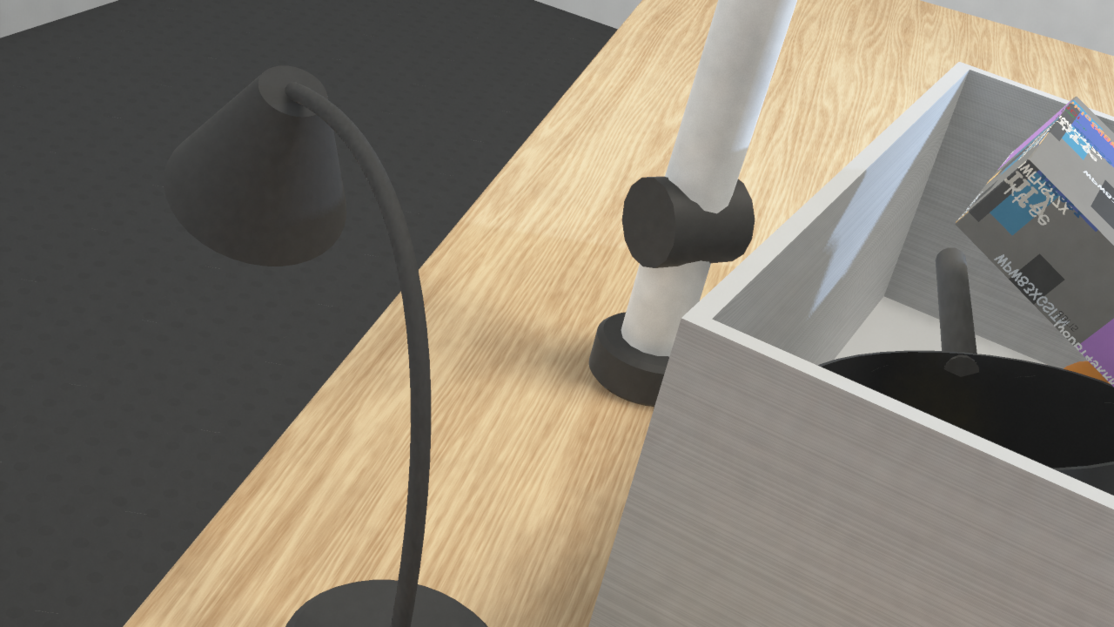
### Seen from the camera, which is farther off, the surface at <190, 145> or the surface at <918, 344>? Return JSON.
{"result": "surface at <918, 344>"}

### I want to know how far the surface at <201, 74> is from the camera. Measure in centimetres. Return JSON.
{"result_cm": 345.6}

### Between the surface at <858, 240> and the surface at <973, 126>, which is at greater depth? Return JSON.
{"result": "surface at <973, 126>"}

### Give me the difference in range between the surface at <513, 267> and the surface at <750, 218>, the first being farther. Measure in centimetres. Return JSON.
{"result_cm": 18.2}

